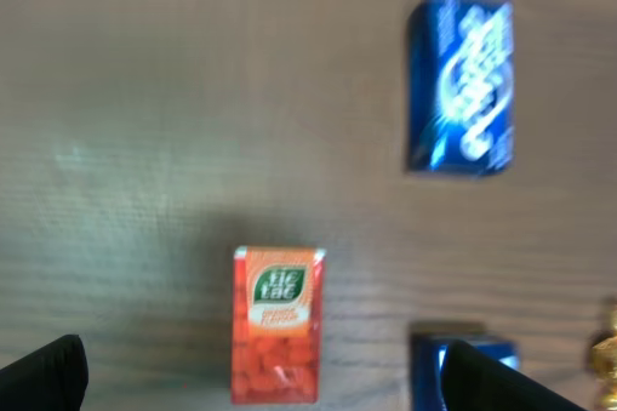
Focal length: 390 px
The remaining forward travel before the fingers are even with the blue box seen at 460,34 is 5.2 inches.
To bring the jaws onto the blue box seen at 460,34 vertically in the wrist view, the gripper should travel 2.8 inches up.
With the gripper as reference, the blue box seen at 460,34 sits to the right.
